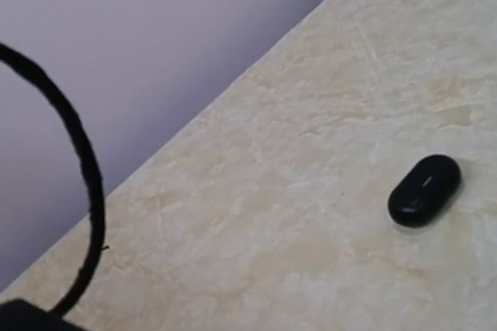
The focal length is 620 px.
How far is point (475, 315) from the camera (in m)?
0.357
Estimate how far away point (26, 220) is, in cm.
76.0
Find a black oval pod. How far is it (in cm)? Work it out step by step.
Location: (423, 194)
Endpoints: (407, 175), (443, 207)
Span in the image = √((443 - 407)² + (207 - 175)²) = 48 px
Actual span ≈ 3.6 cm
Distance from the camera = focal length × actual span / span in the image = 620 × 3.6 / 48 = 46.5 cm
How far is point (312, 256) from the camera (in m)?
0.480
